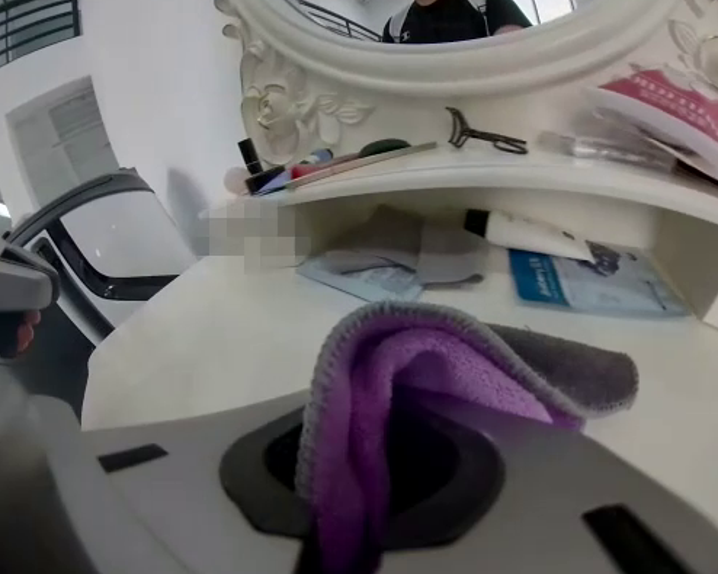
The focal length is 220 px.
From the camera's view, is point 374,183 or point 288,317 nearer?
point 374,183

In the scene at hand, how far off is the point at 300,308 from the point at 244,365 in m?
0.067

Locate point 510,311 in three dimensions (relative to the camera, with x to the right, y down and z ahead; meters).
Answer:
(0.103, 0.018, 0.132)

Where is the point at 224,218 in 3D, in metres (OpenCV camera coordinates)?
(-0.169, -0.084, 0.245)

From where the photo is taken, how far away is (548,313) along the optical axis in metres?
0.120

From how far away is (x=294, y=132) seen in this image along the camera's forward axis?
0.834ft

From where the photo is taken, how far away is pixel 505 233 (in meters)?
0.172

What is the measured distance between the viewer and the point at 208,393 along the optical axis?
143mm

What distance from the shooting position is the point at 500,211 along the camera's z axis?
179 mm

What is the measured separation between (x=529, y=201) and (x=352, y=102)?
21.3 cm

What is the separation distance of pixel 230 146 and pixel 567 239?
57.1cm

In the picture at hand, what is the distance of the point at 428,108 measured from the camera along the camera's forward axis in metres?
0.170

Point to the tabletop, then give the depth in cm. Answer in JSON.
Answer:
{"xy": [201, 332], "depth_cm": 20.8}

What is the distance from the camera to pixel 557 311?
0.118m

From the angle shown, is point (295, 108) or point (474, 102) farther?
point (295, 108)

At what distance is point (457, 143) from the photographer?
16.6cm
